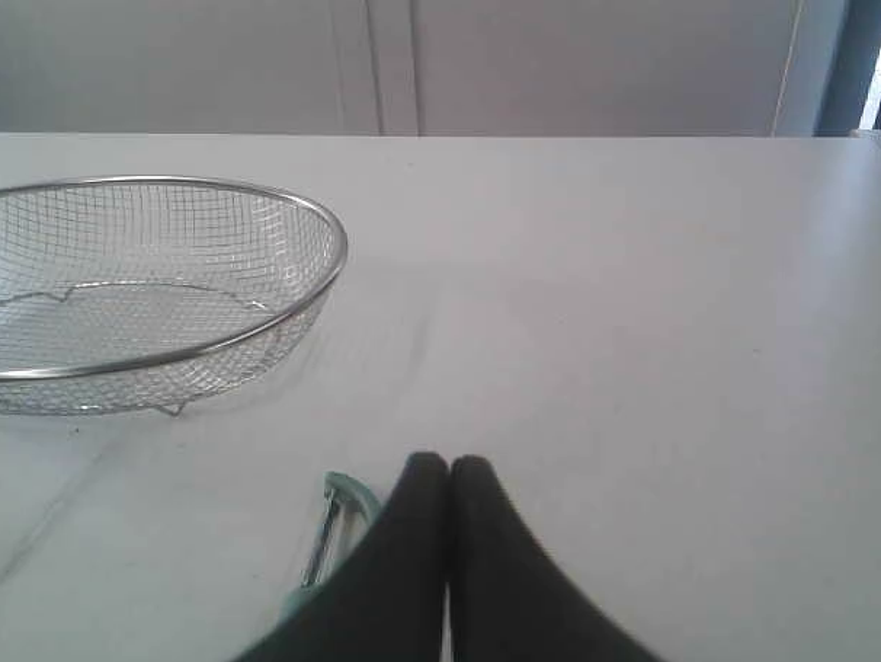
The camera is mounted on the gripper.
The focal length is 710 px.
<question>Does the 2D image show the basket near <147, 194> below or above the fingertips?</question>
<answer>above</answer>
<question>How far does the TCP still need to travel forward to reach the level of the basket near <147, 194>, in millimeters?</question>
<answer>393 mm</answer>
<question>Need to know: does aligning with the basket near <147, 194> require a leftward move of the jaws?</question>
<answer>yep</answer>
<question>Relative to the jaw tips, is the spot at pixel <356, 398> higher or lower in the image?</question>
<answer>higher</answer>
